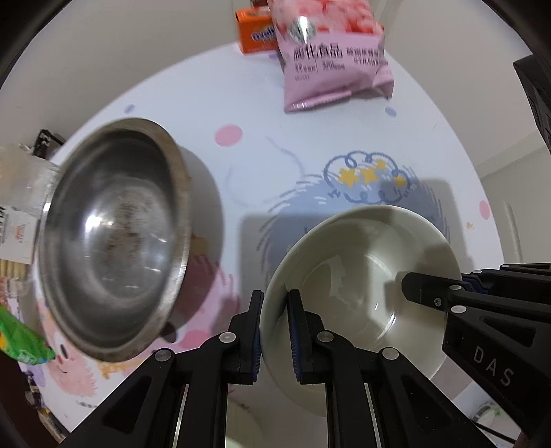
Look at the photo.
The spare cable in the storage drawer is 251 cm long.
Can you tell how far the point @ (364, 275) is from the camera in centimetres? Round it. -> 14
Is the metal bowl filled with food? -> No, the metal bowl is empty.
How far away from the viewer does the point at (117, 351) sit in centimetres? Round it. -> 9
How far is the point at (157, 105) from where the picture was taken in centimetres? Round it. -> 18
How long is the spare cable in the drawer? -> 251 cm
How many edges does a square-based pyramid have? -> A square-based pyramid has eight edges.
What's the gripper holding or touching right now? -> It has its fingers on the rim of a white cup-like container.
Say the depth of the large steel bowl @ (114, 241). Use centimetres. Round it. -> 15
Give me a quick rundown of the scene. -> A black gripper is at a white cup-like container on a pale table with printed designs. A shiny metal bowl sits to the left, and a pink packet lies near the top. Part of another pale, rounded item shows at the bottom edge.
